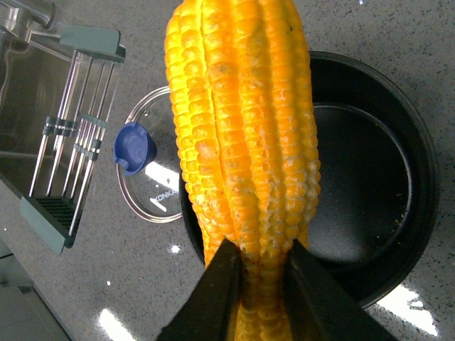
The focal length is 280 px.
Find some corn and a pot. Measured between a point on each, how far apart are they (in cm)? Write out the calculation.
Corn: pixel (245, 142), depth ≈ 8.5 cm
Pot: pixel (370, 198), depth ≈ 22.0 cm
Offset in the image plane ≈ 11.0 cm
Depth offset = 22.0 − 8.5 = 13.5 cm
Distance = √(offset in the image plane² + depth offset²) = √(11.0² + 13.5²) = 17.4 cm
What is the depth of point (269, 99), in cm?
8.4
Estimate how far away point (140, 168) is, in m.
0.298
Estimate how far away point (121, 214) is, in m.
0.397
